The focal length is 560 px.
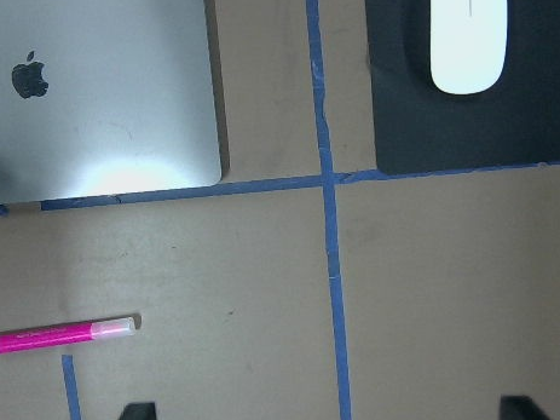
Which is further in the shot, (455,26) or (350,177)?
(350,177)

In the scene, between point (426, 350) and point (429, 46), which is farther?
point (426, 350)

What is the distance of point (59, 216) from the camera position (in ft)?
1.625

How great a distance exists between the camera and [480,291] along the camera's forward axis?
1.583 feet

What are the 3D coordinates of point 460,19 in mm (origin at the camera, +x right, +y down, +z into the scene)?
(138, -146, 431)

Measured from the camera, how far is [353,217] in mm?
480

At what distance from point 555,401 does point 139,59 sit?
463mm

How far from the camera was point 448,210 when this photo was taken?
0.475 metres

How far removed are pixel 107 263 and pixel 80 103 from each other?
140 mm

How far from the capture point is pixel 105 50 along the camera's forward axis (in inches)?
18.36

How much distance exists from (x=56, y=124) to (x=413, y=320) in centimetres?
34.9

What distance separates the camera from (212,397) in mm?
510

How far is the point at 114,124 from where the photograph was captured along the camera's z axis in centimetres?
47.4

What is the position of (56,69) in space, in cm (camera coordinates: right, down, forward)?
(-18.7, -11.7, 47.1)

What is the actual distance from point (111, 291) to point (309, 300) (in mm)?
175

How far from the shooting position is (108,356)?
51.1 cm

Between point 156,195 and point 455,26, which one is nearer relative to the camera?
point 455,26

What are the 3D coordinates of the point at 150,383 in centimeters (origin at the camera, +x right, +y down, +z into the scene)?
(-11.7, 15.7, 51.2)

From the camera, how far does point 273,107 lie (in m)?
0.471

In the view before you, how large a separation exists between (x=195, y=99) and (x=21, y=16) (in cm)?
16.0

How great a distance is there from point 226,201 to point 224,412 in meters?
0.193
